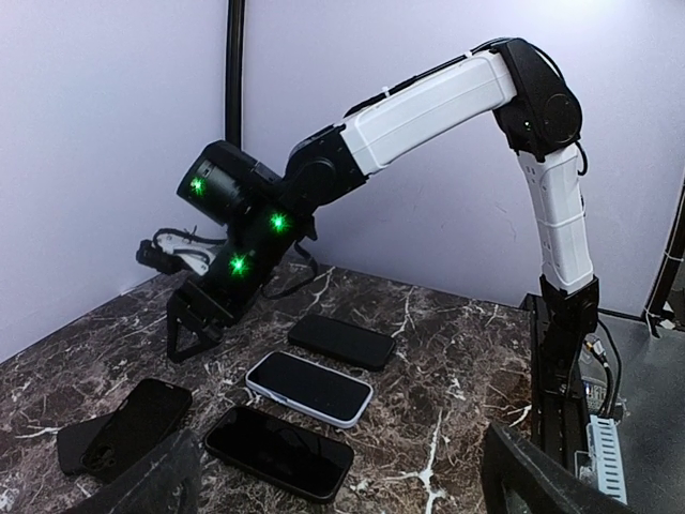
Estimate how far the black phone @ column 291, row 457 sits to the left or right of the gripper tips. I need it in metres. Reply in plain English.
Probably 0.046 m left.
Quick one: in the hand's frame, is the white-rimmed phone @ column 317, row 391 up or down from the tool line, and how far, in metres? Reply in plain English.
Move the gripper 0.231 m down.
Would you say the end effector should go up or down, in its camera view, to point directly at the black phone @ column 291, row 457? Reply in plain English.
Go down.
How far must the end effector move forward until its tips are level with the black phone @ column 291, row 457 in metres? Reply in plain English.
Estimated 0.160 m.
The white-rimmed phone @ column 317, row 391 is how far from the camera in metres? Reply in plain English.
Approximately 0.423 m.
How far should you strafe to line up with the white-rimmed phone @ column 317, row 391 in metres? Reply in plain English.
That's 0.024 m left.
